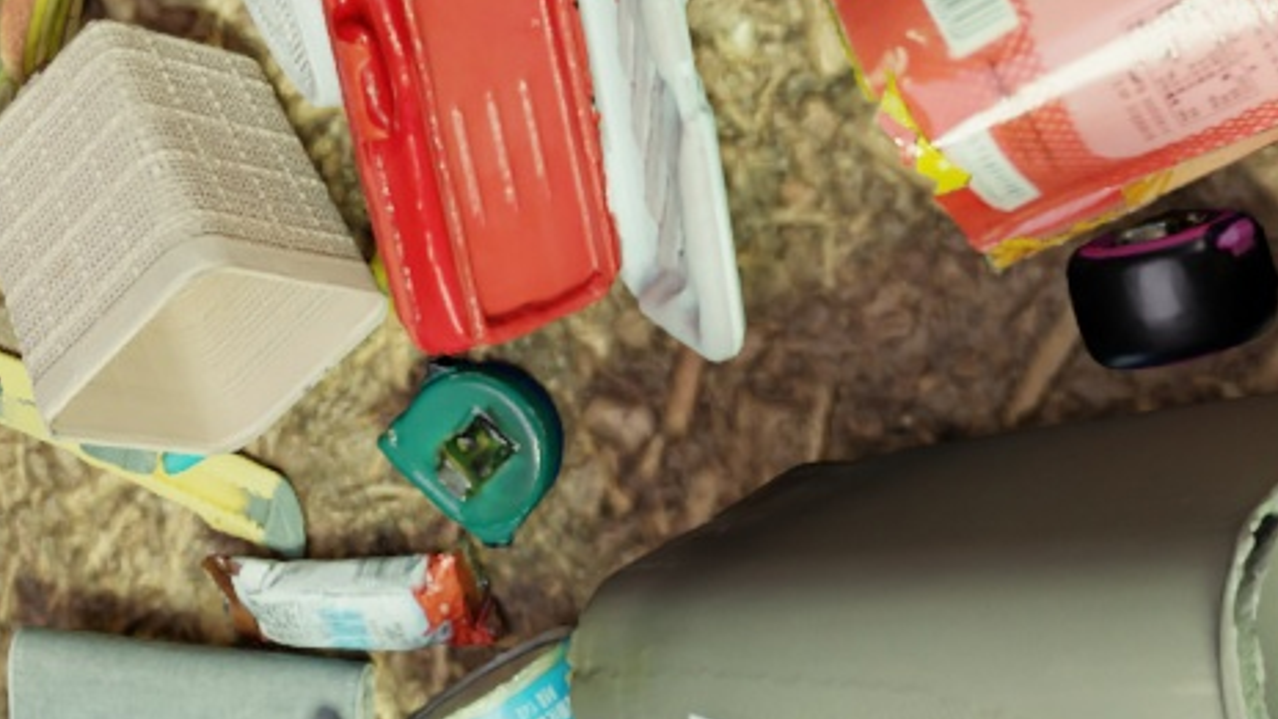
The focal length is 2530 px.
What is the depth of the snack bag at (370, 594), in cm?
86.0
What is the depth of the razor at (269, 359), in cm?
85.4
